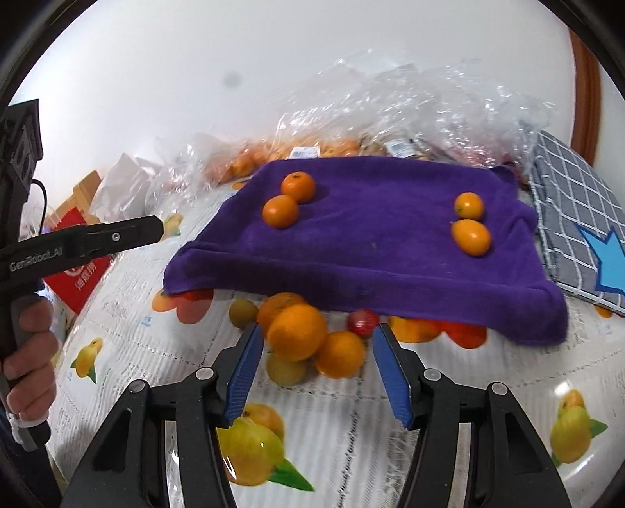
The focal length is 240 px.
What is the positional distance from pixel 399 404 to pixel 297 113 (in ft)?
1.47

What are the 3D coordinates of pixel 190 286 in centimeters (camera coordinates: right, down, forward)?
(-13.3, 2.1, 22.7)

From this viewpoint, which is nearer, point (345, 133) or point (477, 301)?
point (477, 301)

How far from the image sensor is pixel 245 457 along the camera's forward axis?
0.11 meters

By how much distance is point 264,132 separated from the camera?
45.5cm

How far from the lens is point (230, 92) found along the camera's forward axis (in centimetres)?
39.3

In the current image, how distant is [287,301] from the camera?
0.17 m

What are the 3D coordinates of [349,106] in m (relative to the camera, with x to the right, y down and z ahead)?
(0.055, -0.277, 0.350)

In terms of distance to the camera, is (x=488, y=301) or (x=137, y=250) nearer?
(x=488, y=301)

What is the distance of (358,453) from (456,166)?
0.33 metres

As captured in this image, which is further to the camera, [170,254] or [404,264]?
[170,254]

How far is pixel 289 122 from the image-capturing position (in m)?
0.38

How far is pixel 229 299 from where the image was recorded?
215mm

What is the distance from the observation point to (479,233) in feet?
0.58

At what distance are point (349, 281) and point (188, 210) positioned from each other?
0.33 metres

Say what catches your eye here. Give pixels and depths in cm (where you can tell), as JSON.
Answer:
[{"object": "blue star", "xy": [608, 259]}, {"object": "red box", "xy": [76, 272]}, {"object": "purple towel", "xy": [371, 234], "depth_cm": 23.6}, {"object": "tablecloth", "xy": [351, 449], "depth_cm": 11.4}]

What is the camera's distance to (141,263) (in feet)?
0.94

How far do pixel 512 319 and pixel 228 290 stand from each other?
248mm
